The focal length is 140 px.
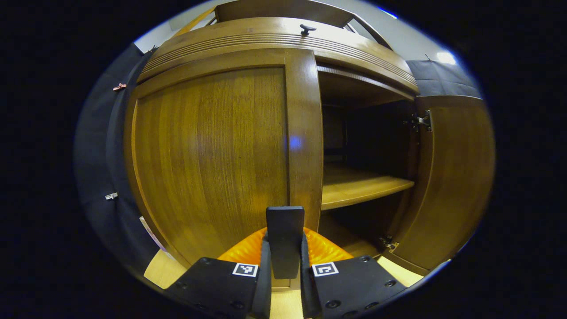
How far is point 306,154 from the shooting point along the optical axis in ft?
0.436

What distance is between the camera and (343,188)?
9.72 inches

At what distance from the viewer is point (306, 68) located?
114mm

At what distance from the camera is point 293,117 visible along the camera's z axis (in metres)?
0.125

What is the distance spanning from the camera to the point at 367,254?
0.964ft

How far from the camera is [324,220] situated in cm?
55.4

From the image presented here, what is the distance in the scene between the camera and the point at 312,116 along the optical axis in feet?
0.413

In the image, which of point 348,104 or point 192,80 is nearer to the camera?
point 192,80

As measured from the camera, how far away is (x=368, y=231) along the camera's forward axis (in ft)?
1.211

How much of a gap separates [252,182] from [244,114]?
78 millimetres

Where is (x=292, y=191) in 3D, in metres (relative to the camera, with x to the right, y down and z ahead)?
(0.010, 0.034, 0.139)

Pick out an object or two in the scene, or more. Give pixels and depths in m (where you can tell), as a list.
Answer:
- wooden shoe cabinet (283, 40)
- knob (307, 29)
- shelf (363, 186): 0.244 m

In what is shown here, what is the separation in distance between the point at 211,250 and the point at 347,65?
0.383 meters

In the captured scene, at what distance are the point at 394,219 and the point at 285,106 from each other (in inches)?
16.18

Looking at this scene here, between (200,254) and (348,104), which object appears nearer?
(200,254)

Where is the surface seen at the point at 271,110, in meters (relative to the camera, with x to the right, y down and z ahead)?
(-0.011, -0.056, 0.128)

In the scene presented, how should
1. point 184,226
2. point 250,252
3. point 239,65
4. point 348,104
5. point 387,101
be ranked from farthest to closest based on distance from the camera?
1. point 348,104
2. point 387,101
3. point 184,226
4. point 239,65
5. point 250,252

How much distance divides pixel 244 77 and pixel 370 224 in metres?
0.539
